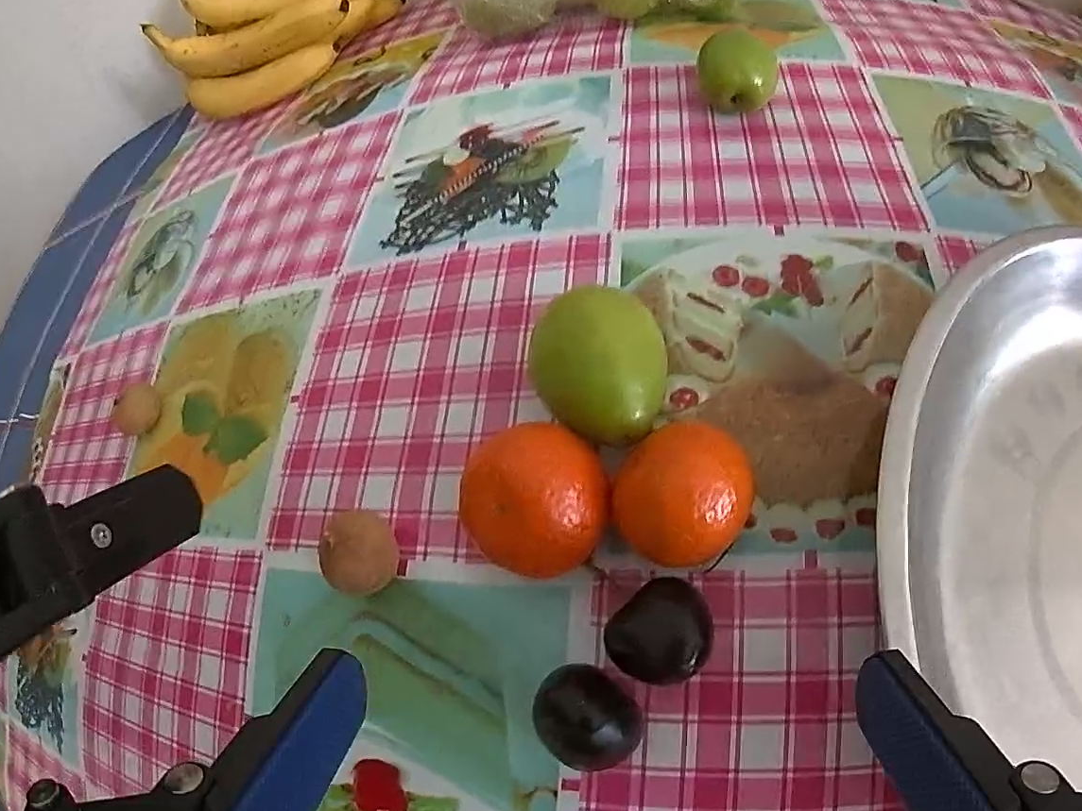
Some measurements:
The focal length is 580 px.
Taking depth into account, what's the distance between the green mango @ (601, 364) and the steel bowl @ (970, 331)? 10.9 cm.
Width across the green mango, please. 3.9 cm.
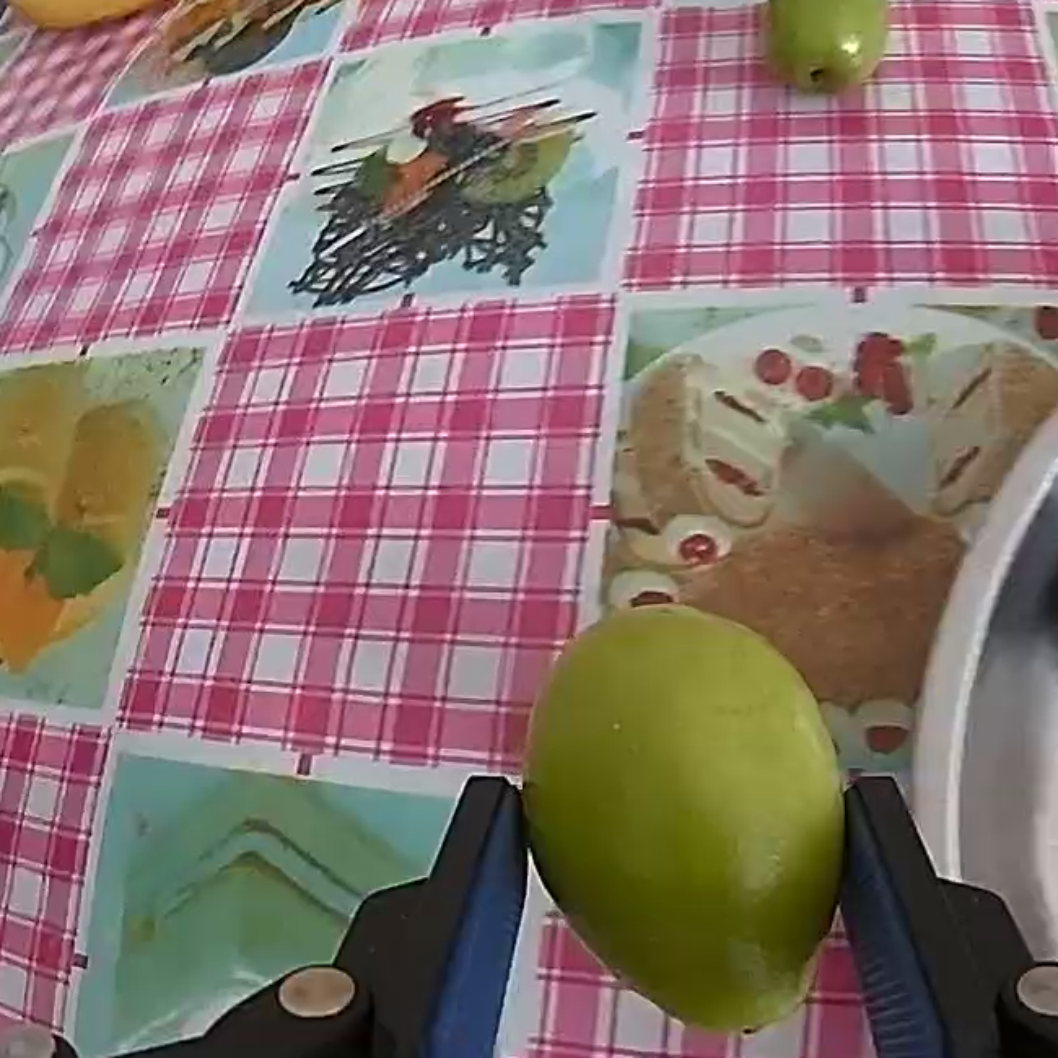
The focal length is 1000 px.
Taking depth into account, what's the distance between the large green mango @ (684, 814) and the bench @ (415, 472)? 16.0 cm.
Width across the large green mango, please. 3.7 cm.
